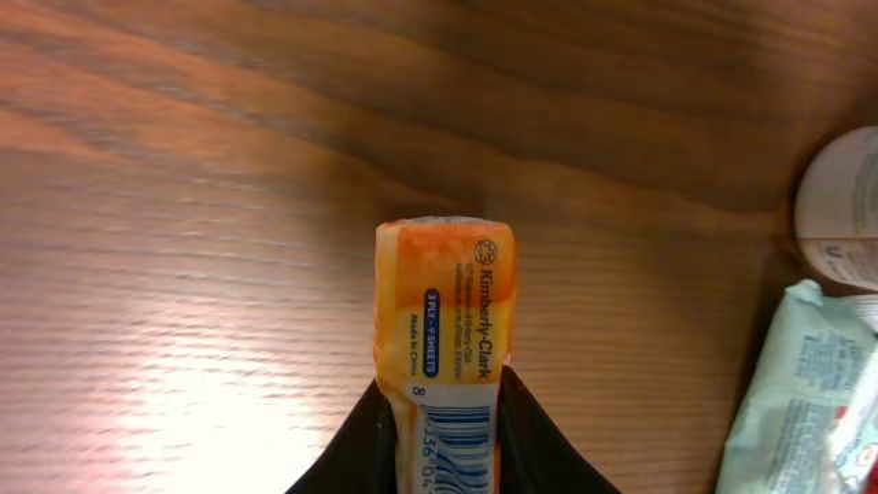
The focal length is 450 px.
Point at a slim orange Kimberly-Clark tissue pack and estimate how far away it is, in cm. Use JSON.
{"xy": [446, 309], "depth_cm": 7.6}
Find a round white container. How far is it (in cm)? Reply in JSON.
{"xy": [838, 206], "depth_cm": 17.2}
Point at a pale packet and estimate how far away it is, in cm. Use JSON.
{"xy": [804, 398], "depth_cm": 17.9}
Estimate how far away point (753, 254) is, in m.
0.19
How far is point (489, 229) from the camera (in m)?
0.08
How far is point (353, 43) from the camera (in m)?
0.14
